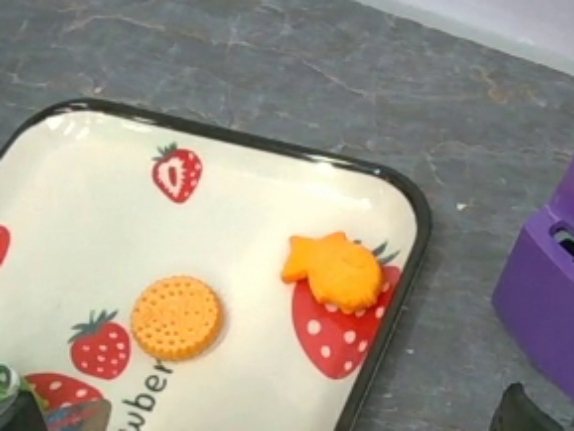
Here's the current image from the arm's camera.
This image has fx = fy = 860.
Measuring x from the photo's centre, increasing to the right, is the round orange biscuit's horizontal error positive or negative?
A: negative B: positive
A
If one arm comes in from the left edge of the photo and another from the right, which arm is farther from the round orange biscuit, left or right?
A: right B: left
A
